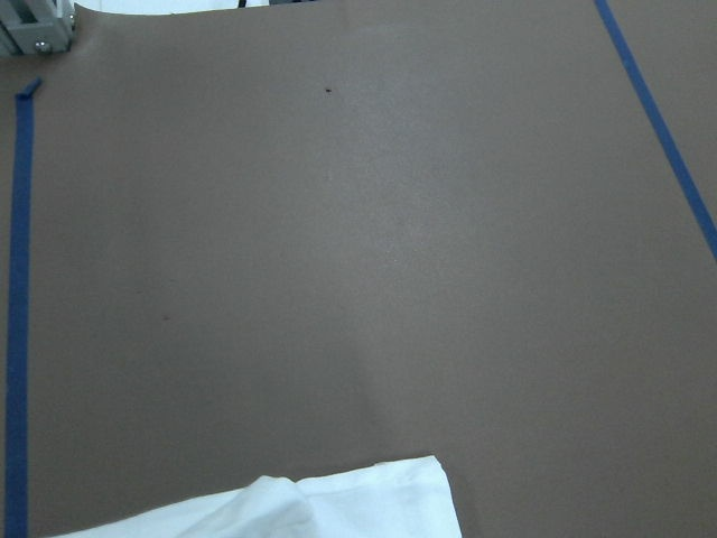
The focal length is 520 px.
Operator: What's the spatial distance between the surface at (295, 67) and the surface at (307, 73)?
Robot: 0.9 centimeters
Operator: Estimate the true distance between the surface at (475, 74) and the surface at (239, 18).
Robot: 16.6 centimeters
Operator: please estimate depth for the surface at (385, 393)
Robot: 26.9 centimeters
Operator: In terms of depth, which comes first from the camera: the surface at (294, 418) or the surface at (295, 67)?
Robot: The surface at (294, 418)
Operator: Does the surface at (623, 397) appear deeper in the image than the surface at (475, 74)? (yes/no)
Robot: No
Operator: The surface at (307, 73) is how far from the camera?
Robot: 34.2 centimeters
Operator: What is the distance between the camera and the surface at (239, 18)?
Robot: 35.6 centimeters
